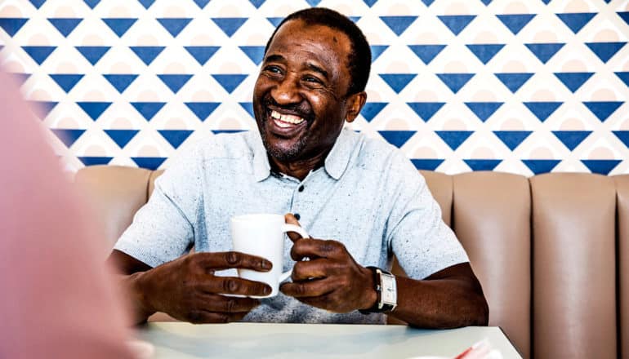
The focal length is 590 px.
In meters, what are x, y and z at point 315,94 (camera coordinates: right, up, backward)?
(0.00, 0.21, -1.42)

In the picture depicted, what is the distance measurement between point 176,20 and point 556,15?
3.96 ft

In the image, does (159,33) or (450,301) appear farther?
(159,33)

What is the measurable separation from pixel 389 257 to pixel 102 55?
118 cm

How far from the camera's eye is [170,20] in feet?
6.34

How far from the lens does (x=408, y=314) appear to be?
1088 mm

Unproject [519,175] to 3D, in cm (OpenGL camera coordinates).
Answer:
(60, 1, -171)

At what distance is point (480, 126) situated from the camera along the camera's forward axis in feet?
6.12

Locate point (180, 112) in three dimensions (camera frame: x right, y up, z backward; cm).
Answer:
(-44, 22, -195)

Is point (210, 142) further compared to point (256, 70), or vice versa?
point (256, 70)

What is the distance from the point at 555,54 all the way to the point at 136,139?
1372 mm

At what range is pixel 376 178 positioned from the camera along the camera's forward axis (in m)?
1.44

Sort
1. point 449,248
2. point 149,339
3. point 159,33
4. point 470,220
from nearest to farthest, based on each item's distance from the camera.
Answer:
point 149,339, point 449,248, point 470,220, point 159,33

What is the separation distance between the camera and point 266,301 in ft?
4.41

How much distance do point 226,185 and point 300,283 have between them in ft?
1.66

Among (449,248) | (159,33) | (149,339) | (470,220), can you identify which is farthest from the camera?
(159,33)

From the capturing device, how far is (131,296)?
108 cm

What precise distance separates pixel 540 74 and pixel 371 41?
54 cm

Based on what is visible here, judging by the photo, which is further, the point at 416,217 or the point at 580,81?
the point at 580,81

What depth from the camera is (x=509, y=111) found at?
1851mm

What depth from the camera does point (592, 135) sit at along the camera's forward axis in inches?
72.3

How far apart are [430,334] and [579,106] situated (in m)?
1.10

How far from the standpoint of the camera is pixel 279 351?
96 centimetres
